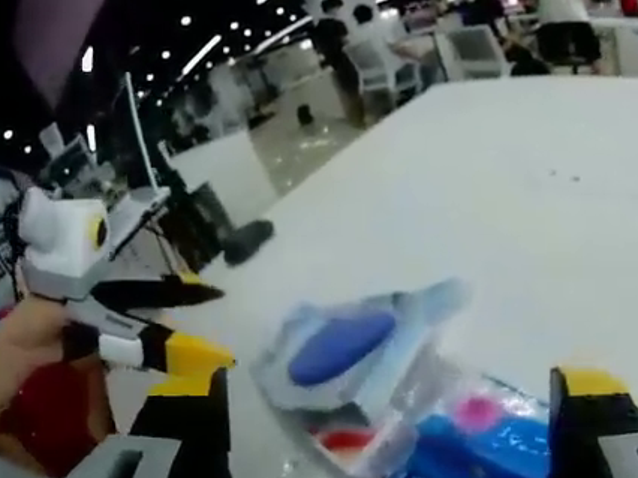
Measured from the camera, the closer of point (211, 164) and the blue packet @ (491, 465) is the blue packet @ (491, 465).
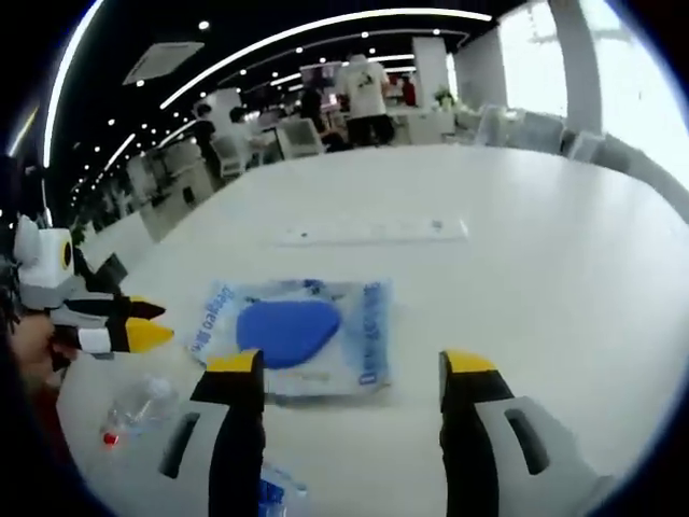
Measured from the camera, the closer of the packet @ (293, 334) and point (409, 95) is the packet @ (293, 334).
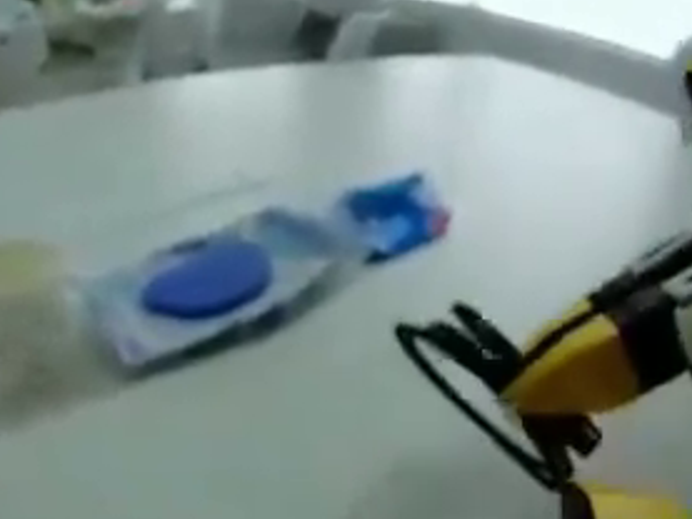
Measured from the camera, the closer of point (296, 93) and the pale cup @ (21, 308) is the pale cup @ (21, 308).
